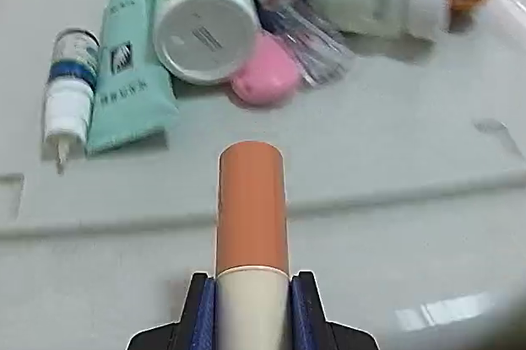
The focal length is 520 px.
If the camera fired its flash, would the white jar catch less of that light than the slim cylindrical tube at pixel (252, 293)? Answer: Yes
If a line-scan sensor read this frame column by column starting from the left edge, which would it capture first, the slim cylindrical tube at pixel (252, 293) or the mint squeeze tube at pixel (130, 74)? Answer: The mint squeeze tube
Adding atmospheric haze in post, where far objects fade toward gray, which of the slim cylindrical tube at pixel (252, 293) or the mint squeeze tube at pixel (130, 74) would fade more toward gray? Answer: The mint squeeze tube
